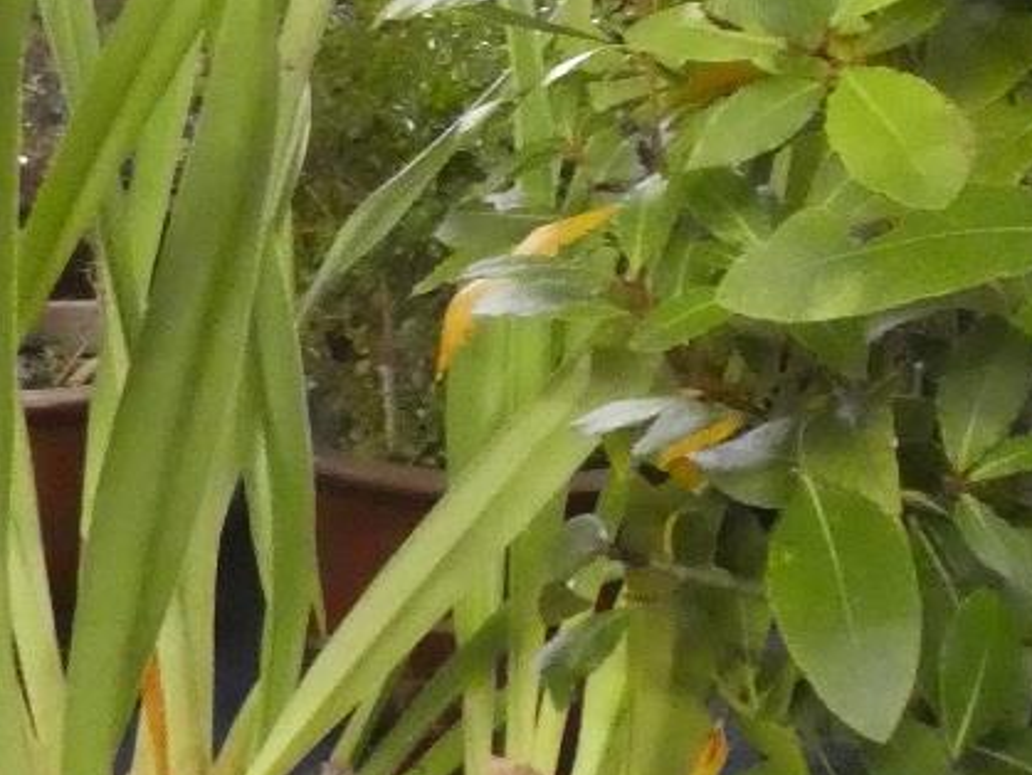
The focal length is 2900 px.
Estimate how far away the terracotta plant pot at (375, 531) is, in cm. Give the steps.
Opposite edges: (331, 460), (331, 629)
Actual size ≈ 12.7 cm
Apparent size = 629 - 460 = 169 px
Distance from the camera = focal length * actual size / apparent size = 2900 * 12.7 / 169 = 217.9 cm
